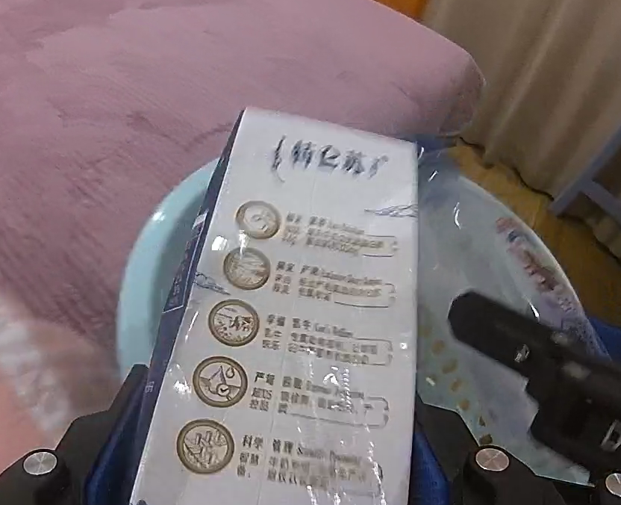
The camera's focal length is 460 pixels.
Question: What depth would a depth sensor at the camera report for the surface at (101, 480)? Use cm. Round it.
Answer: 7 centimetres

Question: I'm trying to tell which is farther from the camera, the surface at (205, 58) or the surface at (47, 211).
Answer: The surface at (205, 58)

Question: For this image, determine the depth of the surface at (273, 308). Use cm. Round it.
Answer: 10 centimetres

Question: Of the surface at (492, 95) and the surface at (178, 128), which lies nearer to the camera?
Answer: The surface at (178, 128)

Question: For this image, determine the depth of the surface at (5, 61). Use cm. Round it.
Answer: 56 centimetres

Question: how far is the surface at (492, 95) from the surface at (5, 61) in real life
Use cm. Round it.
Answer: 154 centimetres

